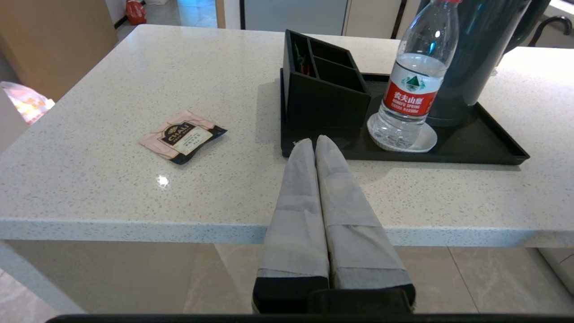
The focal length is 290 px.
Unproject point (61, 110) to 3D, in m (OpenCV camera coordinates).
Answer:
(-0.347, -0.083, 0.444)

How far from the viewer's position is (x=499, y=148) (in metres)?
0.452

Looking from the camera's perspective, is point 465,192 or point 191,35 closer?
point 465,192

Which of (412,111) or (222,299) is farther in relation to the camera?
(222,299)

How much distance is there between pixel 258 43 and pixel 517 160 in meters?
0.574

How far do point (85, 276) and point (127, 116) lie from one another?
0.265 metres

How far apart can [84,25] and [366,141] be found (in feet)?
9.371

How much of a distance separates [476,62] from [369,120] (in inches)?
6.46

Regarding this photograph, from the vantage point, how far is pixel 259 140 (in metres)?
0.423

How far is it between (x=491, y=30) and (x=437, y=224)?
0.864ft

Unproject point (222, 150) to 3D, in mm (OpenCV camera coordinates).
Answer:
(-90, -21, 402)

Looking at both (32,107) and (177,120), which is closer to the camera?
(177,120)

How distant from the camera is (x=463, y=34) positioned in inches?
15.43

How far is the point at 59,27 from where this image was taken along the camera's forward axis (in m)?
2.100

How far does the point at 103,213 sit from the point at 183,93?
261 mm

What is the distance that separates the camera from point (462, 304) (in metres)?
1.132

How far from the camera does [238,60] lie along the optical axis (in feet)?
2.060

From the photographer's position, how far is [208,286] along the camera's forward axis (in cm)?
113.9

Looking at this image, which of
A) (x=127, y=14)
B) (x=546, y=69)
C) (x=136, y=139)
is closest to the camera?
(x=136, y=139)

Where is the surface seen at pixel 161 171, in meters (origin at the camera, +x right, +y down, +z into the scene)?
(-0.158, 0.008, 0.363)

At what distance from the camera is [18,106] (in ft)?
5.491

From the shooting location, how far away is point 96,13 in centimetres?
254.0

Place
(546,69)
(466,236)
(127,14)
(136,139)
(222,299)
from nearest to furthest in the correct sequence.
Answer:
1. (466,236)
2. (136,139)
3. (546,69)
4. (222,299)
5. (127,14)
